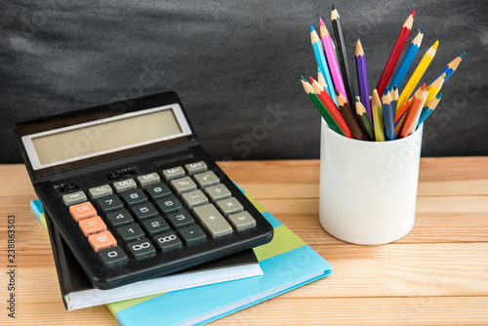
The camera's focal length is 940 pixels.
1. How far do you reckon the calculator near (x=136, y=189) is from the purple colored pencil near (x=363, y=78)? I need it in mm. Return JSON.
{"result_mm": 216}
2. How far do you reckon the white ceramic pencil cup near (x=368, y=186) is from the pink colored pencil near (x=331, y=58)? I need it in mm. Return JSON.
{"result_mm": 114}
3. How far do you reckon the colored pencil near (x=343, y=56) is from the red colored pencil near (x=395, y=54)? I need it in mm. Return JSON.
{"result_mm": 45}
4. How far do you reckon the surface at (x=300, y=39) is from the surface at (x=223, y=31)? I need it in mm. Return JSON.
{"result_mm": 76}
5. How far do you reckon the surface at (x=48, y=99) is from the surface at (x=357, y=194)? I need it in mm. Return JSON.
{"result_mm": 339}
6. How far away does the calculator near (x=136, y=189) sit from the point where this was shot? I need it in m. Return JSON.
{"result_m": 0.809}
